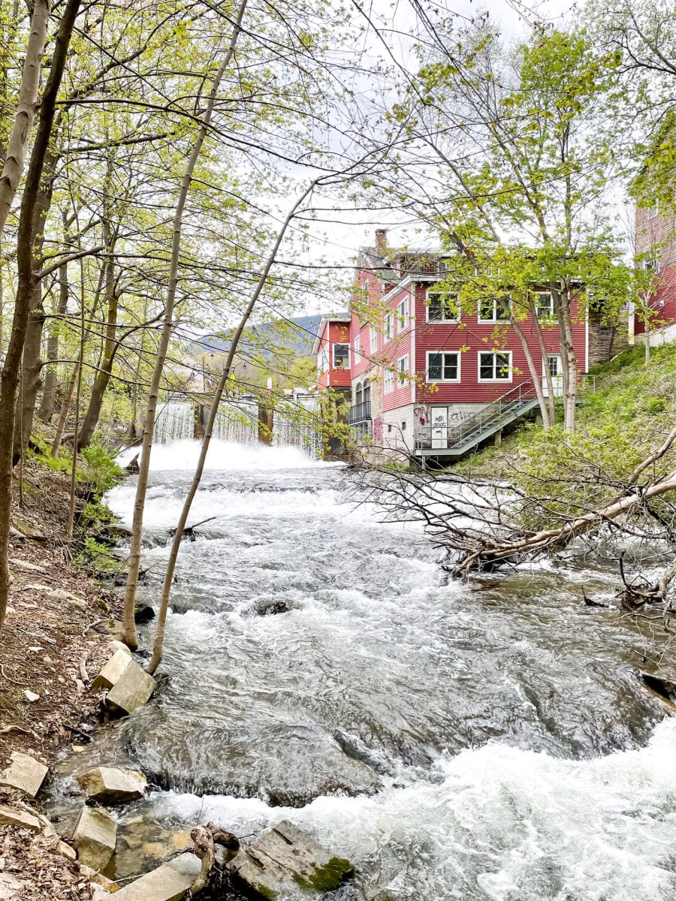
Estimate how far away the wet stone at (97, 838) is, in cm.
300.0
